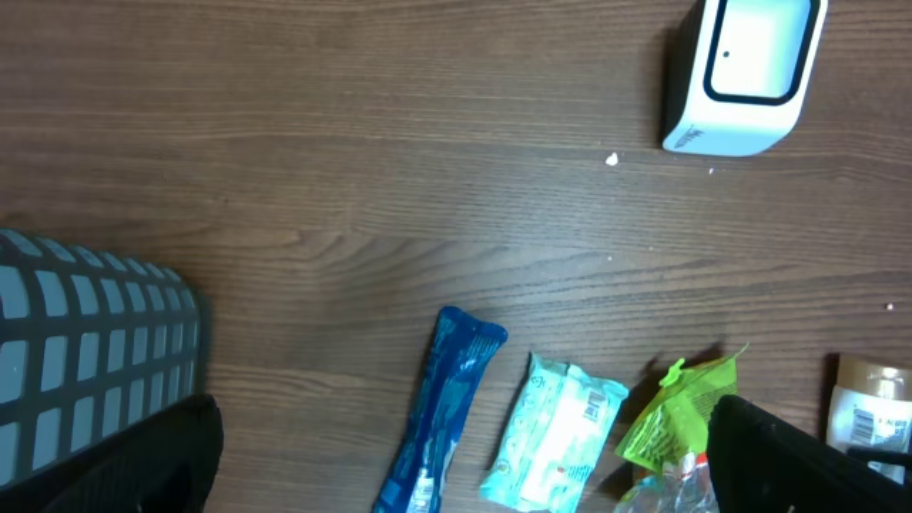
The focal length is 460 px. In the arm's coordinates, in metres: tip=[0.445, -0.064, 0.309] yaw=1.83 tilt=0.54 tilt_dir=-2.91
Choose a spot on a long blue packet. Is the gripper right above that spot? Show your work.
Long blue packet: pixel (470, 339)
Where the gripper would land: (452, 328)
Gap right in the image: about 0.016 m
Gap up in the image: about -0.007 m
Image right, in the arm's axes = (cos(yaw), sin(yaw)) = (cos(1.83), sin(1.83)) = (-0.256, 0.967)
Image up, in the arm's axes = (-sin(yaw), cos(yaw)) = (-0.967, -0.256)
Move = gap right * image right + gap up * image up = 0.016 * (-0.256, 0.967) + (-0.007) * (-0.967, -0.256) = (0.003, 0.017) m
Target = tip + move = (0.445, -0.064) + (0.003, 0.017) = (0.448, -0.047) m
Length of the move = sqrt(0.003^2 + 0.017^2) = 0.017 m
Lined up (within 0.02 m)? 0.017 < 0.02, so yes
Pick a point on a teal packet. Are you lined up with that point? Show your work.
Teal packet: pixel (567, 405)
Where the gripper would land: (452, 328)
Gap right in the image: about 0.095 m
Gap up in the image: about -0.060 m
Image right, in the arm's axes = (cos(yaw), sin(yaw)) = (cos(1.83), sin(1.83)) = (-0.256, 0.967)
Image up, in the arm's axes = (-sin(yaw), cos(yaw)) = (-0.967, -0.256)
Move = gap right * image right + gap up * image up = 0.095 * (-0.256, 0.967) + (-0.060) * (-0.967, -0.256) = (0.034, 0.107) m
Target = tip + move = (0.445, -0.064) + (0.034, 0.107) = (0.479, 0.043) m
Length of the move = sqrt(0.034^2 + 0.107^2) = 0.112 m
Lined up (within 0.02 m)? 0.112 >= 0.02, so no
